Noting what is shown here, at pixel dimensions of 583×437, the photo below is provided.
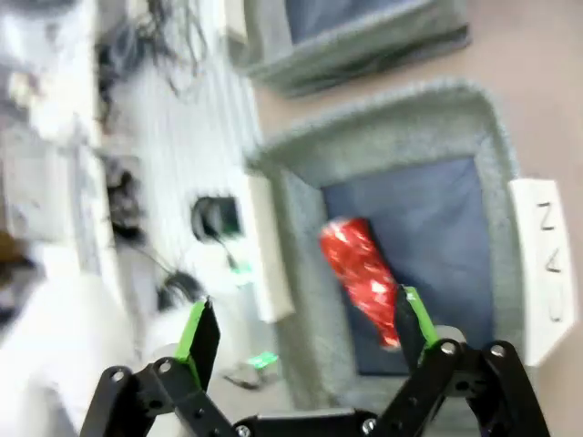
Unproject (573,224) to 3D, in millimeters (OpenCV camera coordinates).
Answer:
(258, 0, 226)

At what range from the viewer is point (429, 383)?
0.08 m

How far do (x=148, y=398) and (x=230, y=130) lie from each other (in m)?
0.56

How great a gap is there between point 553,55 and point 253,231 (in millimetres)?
337

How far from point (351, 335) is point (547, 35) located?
15.07 inches

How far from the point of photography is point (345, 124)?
0.854ft

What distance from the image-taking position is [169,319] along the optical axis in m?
0.41

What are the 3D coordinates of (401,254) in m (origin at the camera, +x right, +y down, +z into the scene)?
(0.108, 0.029, 0.317)

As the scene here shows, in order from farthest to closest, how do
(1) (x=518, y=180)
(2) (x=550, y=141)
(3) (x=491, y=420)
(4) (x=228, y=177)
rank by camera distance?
(4) (x=228, y=177) > (2) (x=550, y=141) > (1) (x=518, y=180) > (3) (x=491, y=420)

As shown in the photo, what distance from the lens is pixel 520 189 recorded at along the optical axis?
17.5 cm

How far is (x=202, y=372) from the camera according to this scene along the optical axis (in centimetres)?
11.5

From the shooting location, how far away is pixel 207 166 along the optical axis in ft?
2.11

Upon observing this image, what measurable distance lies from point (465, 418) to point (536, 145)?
0.852 feet

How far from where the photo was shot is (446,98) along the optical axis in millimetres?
217

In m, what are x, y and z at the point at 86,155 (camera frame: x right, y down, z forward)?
(-0.503, -0.170, 0.690)

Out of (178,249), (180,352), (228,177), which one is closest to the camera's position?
(180,352)

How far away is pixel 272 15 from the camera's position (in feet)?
1.17

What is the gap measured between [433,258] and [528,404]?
9.70 inches

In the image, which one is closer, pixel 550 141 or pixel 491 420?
pixel 491 420

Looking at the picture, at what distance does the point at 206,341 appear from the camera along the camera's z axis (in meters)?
0.12

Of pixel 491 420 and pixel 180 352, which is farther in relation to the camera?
pixel 180 352

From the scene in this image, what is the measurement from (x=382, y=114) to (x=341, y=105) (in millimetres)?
103

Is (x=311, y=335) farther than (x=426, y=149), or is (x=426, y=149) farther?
(x=311, y=335)
